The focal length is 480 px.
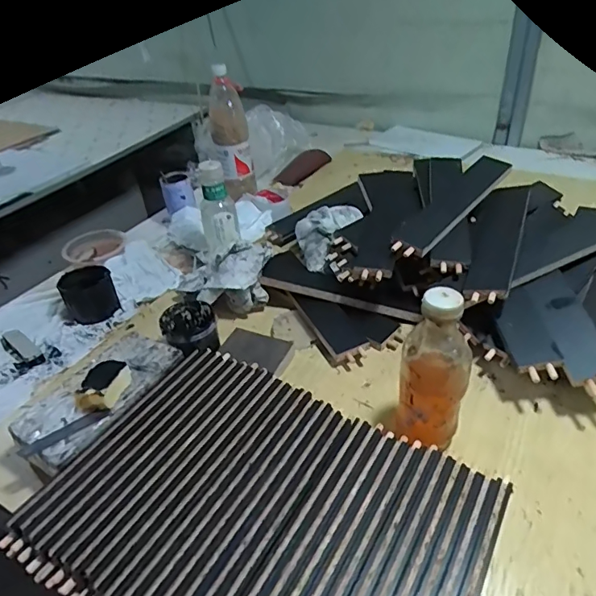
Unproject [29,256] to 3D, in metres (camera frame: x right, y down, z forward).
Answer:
(-0.829, -0.128, 1.478)

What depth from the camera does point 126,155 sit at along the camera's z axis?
1642 millimetres

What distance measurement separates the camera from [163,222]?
44.68 inches

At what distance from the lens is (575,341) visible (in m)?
0.595

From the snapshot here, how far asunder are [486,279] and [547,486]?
0.266 meters

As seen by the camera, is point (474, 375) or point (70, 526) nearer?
point (70, 526)

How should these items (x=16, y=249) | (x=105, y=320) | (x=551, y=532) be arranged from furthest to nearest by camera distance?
1. (x=16, y=249)
2. (x=105, y=320)
3. (x=551, y=532)

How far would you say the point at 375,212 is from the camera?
0.834m

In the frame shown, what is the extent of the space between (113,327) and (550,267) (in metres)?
0.685

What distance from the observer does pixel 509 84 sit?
133.5 centimetres

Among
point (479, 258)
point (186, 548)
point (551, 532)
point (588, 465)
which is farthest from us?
point (479, 258)

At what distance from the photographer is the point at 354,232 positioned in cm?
82.4

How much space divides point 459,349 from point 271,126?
110.8 cm

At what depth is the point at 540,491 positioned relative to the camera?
20.72 inches

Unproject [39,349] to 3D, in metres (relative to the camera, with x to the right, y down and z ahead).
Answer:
(-0.399, 0.080, 0.740)

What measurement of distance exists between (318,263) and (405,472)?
0.440 metres

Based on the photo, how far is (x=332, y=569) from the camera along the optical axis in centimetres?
42.0

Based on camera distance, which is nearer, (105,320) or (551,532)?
(551,532)

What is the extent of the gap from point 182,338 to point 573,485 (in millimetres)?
500

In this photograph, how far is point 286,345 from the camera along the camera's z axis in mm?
722

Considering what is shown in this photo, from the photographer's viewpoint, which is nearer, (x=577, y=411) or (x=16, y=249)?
(x=577, y=411)

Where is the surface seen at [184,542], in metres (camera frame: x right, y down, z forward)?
(-0.106, 0.228, 0.447)

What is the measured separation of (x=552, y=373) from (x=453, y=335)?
17.9 centimetres
